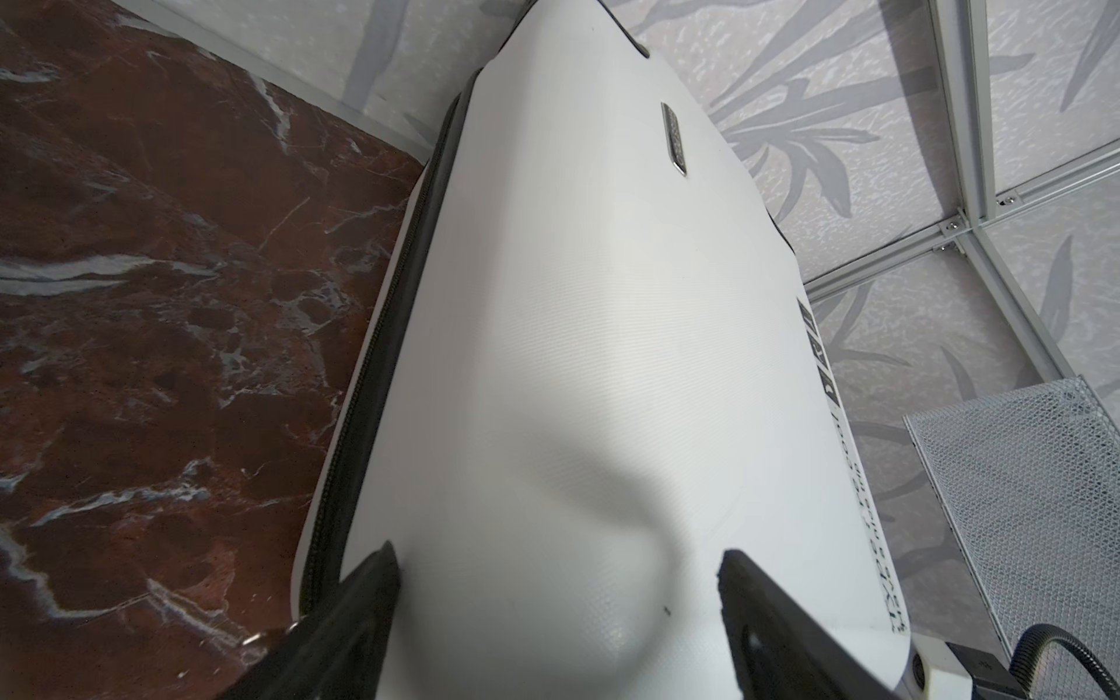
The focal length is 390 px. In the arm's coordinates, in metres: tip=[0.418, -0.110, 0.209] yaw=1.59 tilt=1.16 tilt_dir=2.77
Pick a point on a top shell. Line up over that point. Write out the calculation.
Top shell: at (605, 333)
Going straight down, the gripper lands at: (323, 594)
Error right in the picture ~ 0.006 m
Error up in the picture ~ 0.059 m
Picture right, in the arm's axes = (cos(yaw), sin(yaw)) = (cos(1.59), sin(1.59)) = (-0.019, 1.000)
Picture up, in the arm's axes = (-sin(yaw), cos(yaw)) = (-1.000, -0.019)
Move = error right * picture right + error up * picture up = 0.006 * (-0.019, 1.000) + 0.059 * (-1.000, -0.019) = (-0.059, 0.005) m
New position = tip + move = (0.418, -0.110) + (-0.059, 0.005) = (0.359, -0.105) m
Distance to move = sqrt((-0.059)**2 + 0.005**2) = 0.059 m
Lined up before moving (within 0.02 m)? 0.059 >= 0.02, so no
